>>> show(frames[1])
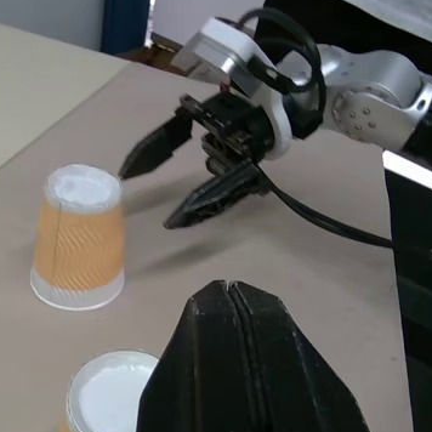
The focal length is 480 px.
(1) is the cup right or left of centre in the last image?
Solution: left
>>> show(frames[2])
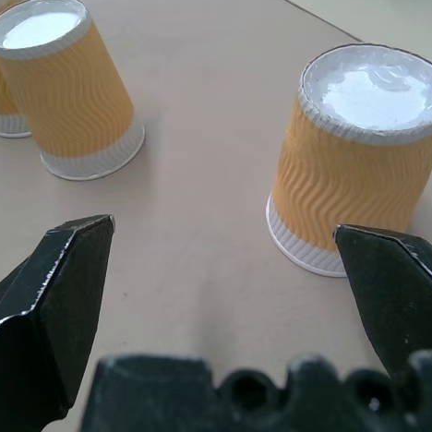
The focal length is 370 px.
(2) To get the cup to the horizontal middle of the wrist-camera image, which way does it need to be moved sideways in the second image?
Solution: left
